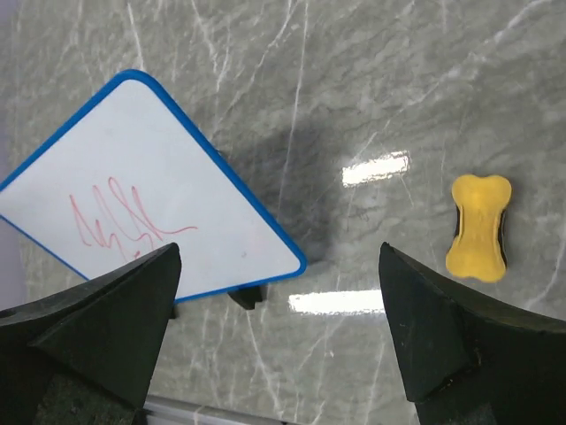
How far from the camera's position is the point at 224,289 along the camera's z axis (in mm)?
364

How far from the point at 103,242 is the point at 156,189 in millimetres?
127

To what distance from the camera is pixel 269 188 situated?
1.171 feet

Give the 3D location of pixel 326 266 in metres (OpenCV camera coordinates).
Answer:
(0.034, 0.052, 0.327)

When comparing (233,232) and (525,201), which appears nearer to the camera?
(525,201)

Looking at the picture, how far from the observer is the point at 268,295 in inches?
14.36

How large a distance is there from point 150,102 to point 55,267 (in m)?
0.55

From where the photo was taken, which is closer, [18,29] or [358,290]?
[358,290]

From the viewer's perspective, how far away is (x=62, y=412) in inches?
3.03

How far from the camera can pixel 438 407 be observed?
0.09m

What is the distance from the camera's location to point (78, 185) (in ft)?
1.01

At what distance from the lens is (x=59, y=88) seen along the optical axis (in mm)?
579

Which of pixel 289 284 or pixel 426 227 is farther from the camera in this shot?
pixel 289 284

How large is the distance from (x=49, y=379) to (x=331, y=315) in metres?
0.28

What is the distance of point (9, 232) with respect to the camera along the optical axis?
0.71 metres

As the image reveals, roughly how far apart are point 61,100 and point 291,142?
0.47m

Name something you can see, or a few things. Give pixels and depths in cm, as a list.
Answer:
- eraser (478,227): 23.9 cm
- whiteboard (141,187): 28.8 cm

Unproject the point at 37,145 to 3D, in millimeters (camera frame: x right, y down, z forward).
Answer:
(-466, -120, 634)
